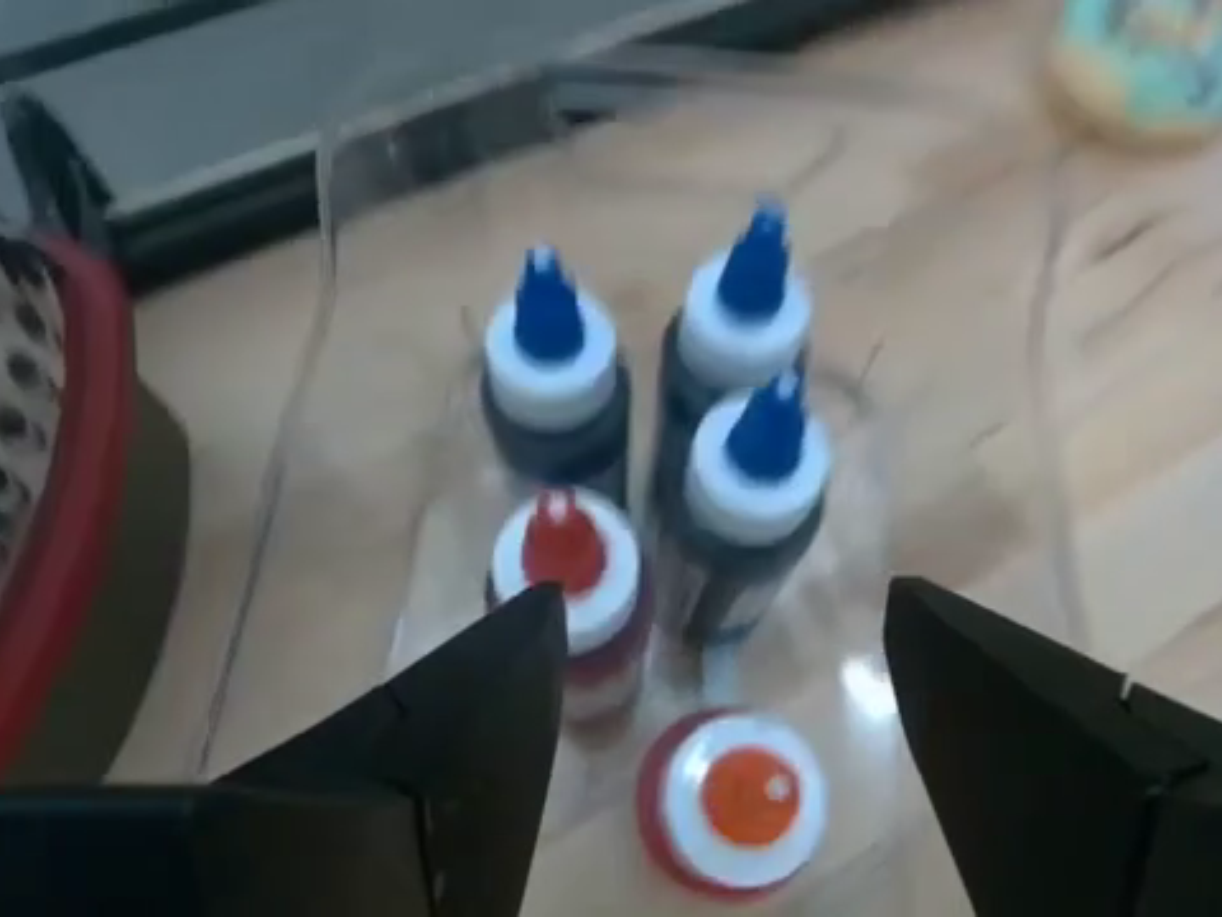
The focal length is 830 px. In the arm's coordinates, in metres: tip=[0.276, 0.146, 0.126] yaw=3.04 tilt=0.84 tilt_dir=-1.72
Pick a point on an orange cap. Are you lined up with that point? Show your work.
Orange cap: at (563, 548)
Where the gripper would land if lowered vertically: (674, 765)
Gap right in the picture ≈ -0.025 m
Gap up in the picture ≈ 0.022 m
Picture right, in the arm's axes = (cos(yaw), sin(yaw)) = (cos(3.04), sin(3.04)) = (-0.995, 0.101)
Picture up, in the arm's axes = (-sin(yaw), cos(yaw)) = (-0.101, -0.995)
Move = gap right · picture right + gap up · picture up = -0.025 · (-0.995, 0.101) + 0.022 · (-0.101, -0.995) = (0.023, -0.024) m
Target = tip + move = (0.276, 0.146) + (0.023, -0.024) = (0.299, 0.122) m
Distance to move = √(0.023² + (-0.024)²) = 0.033 m
Lined up (within 0.02 m)? 0.033 ≥ 0.02, so no
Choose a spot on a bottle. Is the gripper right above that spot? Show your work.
Bottle: at (551, 360)
Where the gripper would land if lowered vertically: (674, 765)
Gap right in the picture ≈ -0.031 m
Gap up in the picture ≈ 0.063 m
Picture right, in the arm's axes = (cos(yaw), sin(yaw)) = (cos(3.04), sin(3.04)) = (-0.995, 0.101)
Picture up, in the arm's axes = (-sin(yaw), cos(yaw)) = (-0.101, -0.995)
Move = gap right · picture right + gap up · picture up = -0.031 · (-0.995, 0.101) + 0.063 · (-0.101, -0.995) = (0.024, -0.066) m
Target = tip + move = (0.276, 0.146) + (0.024, -0.066) = (0.300, 0.080) m
Distance to move = √(0.024² + (-0.066)²) = 0.070 m
Lined up (within 0.02 m)? 0.070 ≥ 0.02, so no
